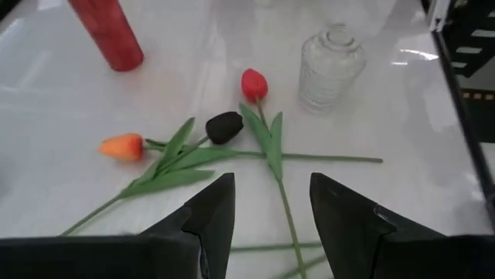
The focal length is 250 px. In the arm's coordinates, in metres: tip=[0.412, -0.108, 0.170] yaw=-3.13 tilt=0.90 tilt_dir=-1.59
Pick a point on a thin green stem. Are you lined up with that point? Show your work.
Thin green stem: pixel (274, 247)
Spot straight below the gripper: (255, 248)
Error right in the picture ≈ 0.019 m
Error up in the picture ≈ 0.001 m
Picture right, in the arm's axes = (cos(yaw), sin(yaw)) = (cos(-3.13), sin(-3.13)) = (-1.000, -0.012)
Picture up, in the arm's axes = (-sin(yaw), cos(yaw)) = (0.012, -1.000)
Move = error right × picture right + error up × picture up = 0.019 × (-1.000, -0.012) + 0.001 × (0.012, -1.000) = (-0.019, -0.001) m
Target = tip + move = (0.412, -0.108) + (-0.019, -0.001) = (0.393, -0.109) m
Length of the move = √((-0.019)² + (-0.001)²) = 0.019 m
Lined up (within 0.02 m)? 0.019 < 0.02, so yes
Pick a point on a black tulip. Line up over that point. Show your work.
Black tulip: pixel (224, 125)
Spot straight below the gripper: (255, 248)
Error right in the picture ≈ -0.035 m
Error up in the picture ≈ 0.124 m
Picture right, in the arm's axes = (cos(yaw), sin(yaw)) = (cos(-3.13), sin(-3.13)) = (-1.000, -0.012)
Picture up, in the arm's axes = (-sin(yaw), cos(yaw)) = (0.012, -1.000)
Move = error right × picture right + error up × picture up = -0.035 × (-1.000, -0.012) + 0.124 × (0.012, -1.000) = (0.036, -0.124) m
Target = tip + move = (0.412, -0.108) + (0.036, -0.124) = (0.448, -0.232) m
Length of the move = √(0.036² + (-0.124)²) = 0.129 m
Lined up before the move (within 0.02 m)? 0.129 ≥ 0.02, so no
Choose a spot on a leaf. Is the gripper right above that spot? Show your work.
Leaf: pixel (186, 177)
Spot straight below the gripper: (255, 248)
Error right in the picture ≈ -0.074 m
Error up in the picture ≈ 0.070 m
Picture right, in the arm's axes = (cos(yaw), sin(yaw)) = (cos(-3.13), sin(-3.13)) = (-1.000, -0.012)
Picture up, in the arm's axes = (-sin(yaw), cos(yaw)) = (0.012, -1.000)
Move = error right × picture right + error up × picture up = -0.074 × (-1.000, -0.012) + 0.070 × (0.012, -1.000) = (0.075, -0.069) m
Target = tip + move = (0.412, -0.108) + (0.075, -0.069) = (0.487, -0.177) m
Length of the move = √(0.075² + (-0.069)²) = 0.102 m
Lined up (within 0.02 m)? 0.102 ≥ 0.02, so no
